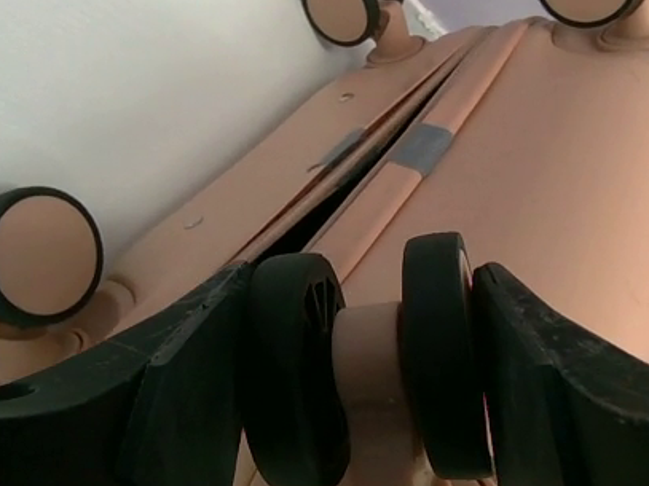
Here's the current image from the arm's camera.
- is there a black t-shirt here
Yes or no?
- no
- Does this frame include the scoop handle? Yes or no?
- no
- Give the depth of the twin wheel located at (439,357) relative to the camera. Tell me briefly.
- 11.6 cm.
